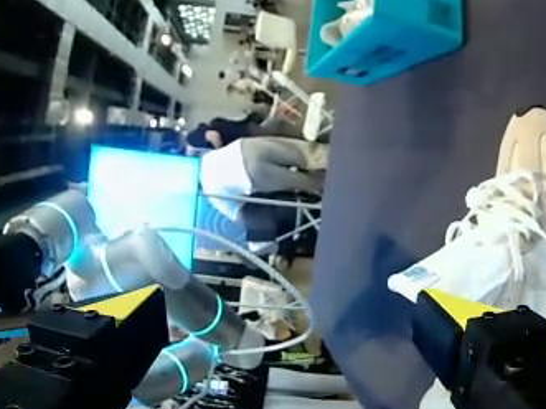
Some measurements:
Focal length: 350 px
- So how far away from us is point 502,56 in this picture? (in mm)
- 310 millimeters
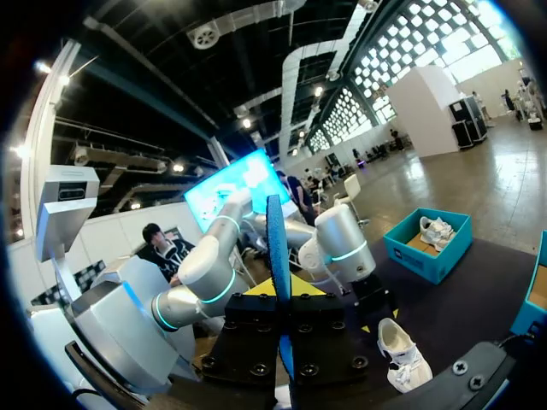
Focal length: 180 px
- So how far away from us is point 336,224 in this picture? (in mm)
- 397 millimeters
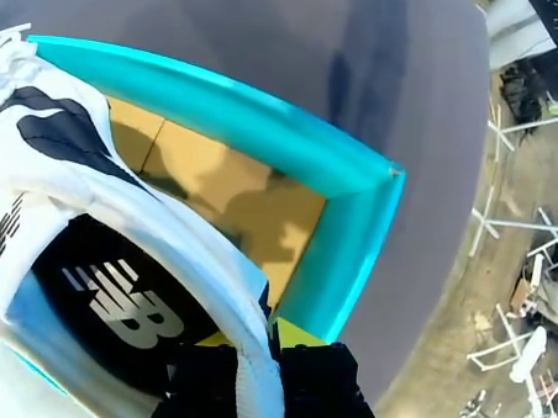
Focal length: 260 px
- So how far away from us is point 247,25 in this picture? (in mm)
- 290 millimeters
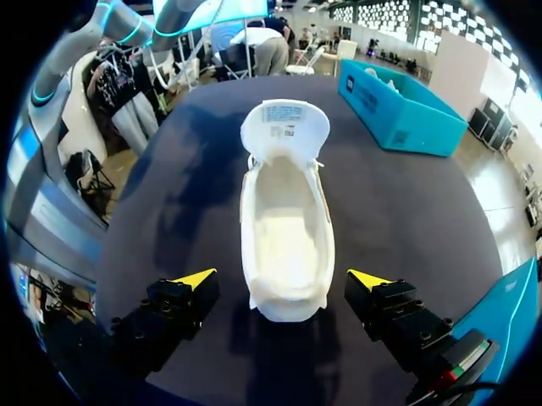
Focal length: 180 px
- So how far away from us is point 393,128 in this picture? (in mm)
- 304 millimeters
